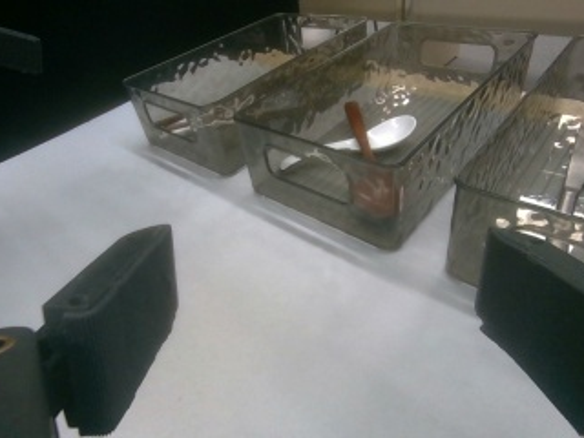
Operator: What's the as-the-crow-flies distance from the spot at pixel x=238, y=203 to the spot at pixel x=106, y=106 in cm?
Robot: 41.2
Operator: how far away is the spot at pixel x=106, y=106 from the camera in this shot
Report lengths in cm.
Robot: 64.0
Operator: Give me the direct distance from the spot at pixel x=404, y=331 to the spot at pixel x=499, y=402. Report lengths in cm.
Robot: 6.0
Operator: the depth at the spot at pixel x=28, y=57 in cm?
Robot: 28.4
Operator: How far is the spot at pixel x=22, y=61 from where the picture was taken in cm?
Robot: 28.5
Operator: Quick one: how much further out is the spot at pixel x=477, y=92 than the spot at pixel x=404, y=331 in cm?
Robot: 5.7
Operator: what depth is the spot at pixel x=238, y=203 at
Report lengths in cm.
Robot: 36.1
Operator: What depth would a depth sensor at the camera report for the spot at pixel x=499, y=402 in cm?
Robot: 20.3
